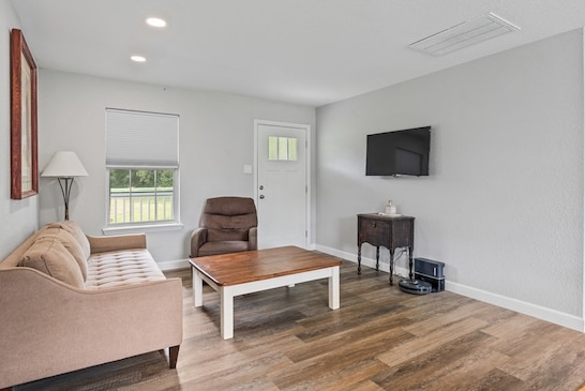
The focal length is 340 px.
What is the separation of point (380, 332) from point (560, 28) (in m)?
2.75

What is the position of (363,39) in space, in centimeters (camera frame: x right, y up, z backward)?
(61, 134, -290)

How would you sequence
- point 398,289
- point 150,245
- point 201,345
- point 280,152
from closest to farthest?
point 201,345 < point 398,289 < point 150,245 < point 280,152

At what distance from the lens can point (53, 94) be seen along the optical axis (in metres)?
3.74

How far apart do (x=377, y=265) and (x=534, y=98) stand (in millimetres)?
2461

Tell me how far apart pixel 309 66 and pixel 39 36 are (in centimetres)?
245

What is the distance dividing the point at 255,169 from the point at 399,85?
230 centimetres

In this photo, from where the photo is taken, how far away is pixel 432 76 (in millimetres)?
3780

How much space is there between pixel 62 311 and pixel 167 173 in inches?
114

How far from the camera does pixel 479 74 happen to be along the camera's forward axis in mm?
3328

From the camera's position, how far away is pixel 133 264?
115 inches

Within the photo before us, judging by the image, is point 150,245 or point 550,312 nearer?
point 550,312

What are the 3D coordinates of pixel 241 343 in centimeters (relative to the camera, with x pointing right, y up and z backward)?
(-37, -107, -247)

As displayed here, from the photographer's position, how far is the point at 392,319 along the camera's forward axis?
2.87m

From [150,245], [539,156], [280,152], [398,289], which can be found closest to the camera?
[539,156]

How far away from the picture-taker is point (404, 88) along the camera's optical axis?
4109 millimetres

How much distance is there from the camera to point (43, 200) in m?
3.74

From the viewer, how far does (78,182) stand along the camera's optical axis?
393cm

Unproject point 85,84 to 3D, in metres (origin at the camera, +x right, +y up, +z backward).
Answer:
(-2.38, 1.28, -3.89)

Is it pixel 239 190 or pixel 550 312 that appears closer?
pixel 550 312

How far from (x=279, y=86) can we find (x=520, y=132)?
2.71 m

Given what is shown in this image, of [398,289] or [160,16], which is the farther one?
[398,289]

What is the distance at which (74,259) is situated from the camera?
2.24 m
